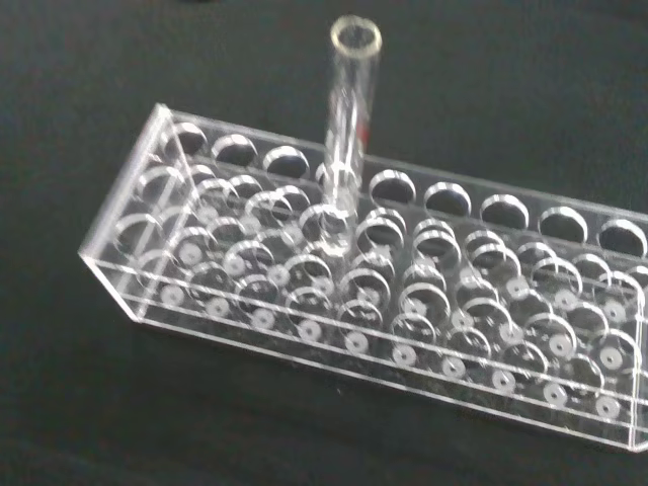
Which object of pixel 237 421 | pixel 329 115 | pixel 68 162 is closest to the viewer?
pixel 329 115

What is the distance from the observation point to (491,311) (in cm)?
30.5

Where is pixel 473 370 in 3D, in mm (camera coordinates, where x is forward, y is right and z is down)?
(295, 69, 60)

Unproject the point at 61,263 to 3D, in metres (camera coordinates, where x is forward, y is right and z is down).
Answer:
(0.324, -0.138, 0.010)

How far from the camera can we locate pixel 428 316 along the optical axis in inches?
11.96

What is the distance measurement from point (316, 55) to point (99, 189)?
6.17 inches

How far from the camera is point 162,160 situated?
0.913 feet

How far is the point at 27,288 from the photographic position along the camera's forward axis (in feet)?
1.041

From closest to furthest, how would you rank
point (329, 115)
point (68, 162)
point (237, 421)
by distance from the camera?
point (329, 115), point (237, 421), point (68, 162)

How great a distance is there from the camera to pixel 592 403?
0.947ft

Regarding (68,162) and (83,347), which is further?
(68,162)

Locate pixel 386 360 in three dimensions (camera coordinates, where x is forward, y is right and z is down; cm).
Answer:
(29.8, 2.8, 5.6)

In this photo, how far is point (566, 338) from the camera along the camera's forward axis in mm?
301

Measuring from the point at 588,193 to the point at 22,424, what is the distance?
1.023ft

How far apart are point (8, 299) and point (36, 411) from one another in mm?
62

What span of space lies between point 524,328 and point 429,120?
0.137 meters

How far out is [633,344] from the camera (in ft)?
0.984

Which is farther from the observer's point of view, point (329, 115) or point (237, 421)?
point (237, 421)

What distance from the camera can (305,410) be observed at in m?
0.290

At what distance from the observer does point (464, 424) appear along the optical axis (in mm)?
288

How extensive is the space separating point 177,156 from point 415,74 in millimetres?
170

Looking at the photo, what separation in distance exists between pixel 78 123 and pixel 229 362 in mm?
175
